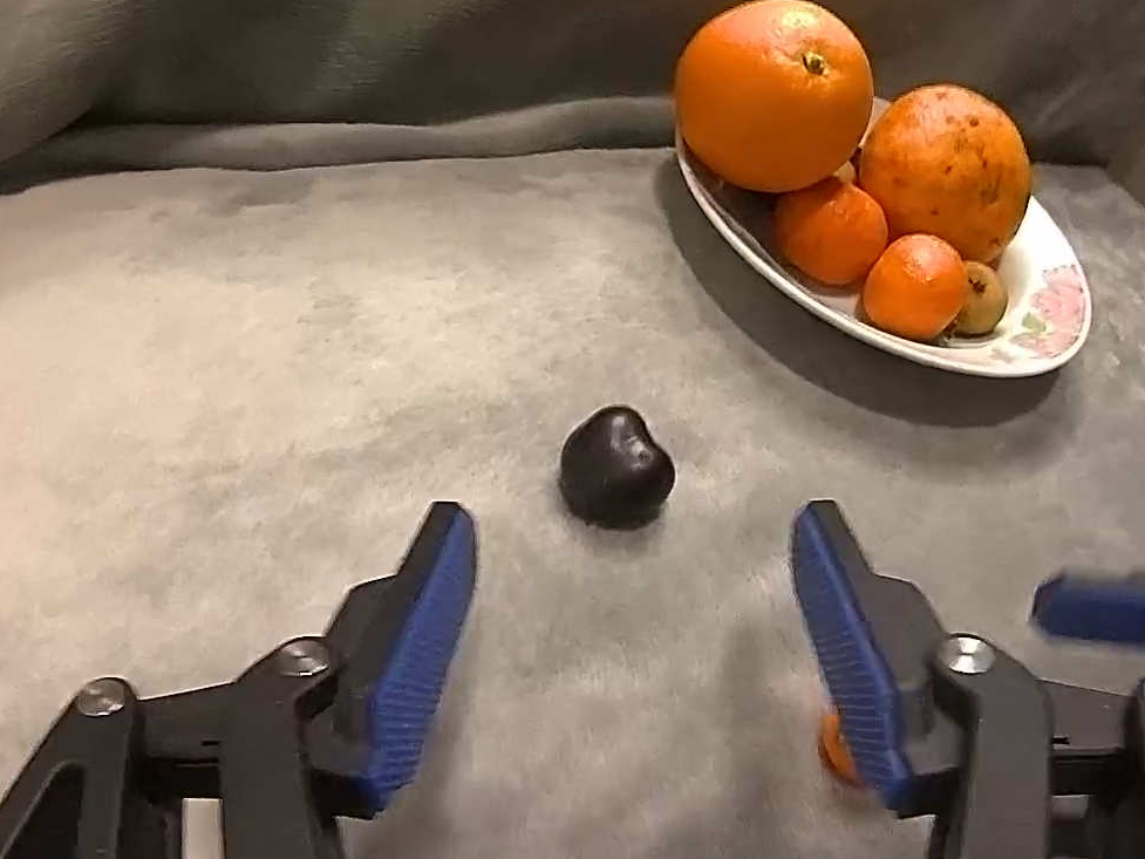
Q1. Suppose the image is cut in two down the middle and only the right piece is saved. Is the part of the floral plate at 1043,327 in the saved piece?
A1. yes

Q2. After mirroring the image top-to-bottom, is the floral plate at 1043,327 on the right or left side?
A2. right

